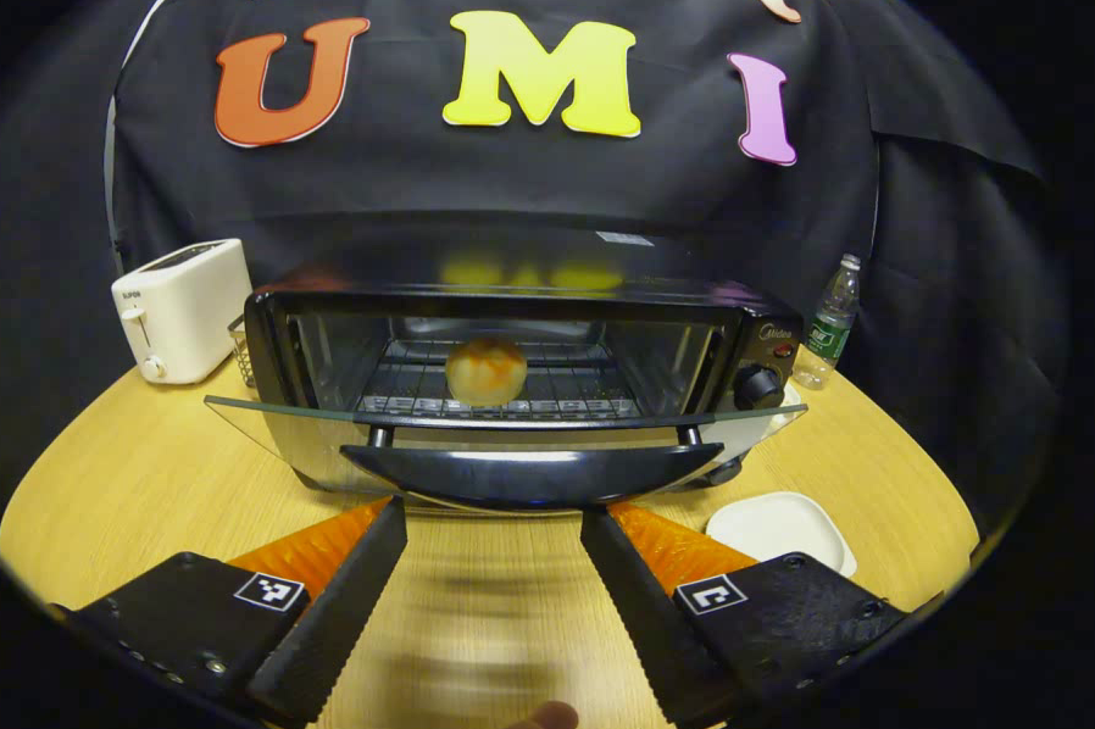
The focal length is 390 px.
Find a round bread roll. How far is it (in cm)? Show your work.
Position in the image: (488, 371)
Edge pixels: (445, 373), (526, 373)
Apparent size = 526 - 445 = 81 px
Real size ≈ 6.0 cm
Depth = focal length × real size / apparent size = 390 × 6.0 / 81 = 28.9 cm
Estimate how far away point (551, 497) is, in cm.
11.4
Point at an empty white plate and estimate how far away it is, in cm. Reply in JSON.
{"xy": [777, 526], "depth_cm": 21.8}
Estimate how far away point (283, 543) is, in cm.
9.2
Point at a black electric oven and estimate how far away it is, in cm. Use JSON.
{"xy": [521, 310], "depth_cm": 16.8}
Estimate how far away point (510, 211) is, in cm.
56.7
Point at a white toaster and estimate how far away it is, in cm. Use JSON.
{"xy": [182, 309], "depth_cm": 32.1}
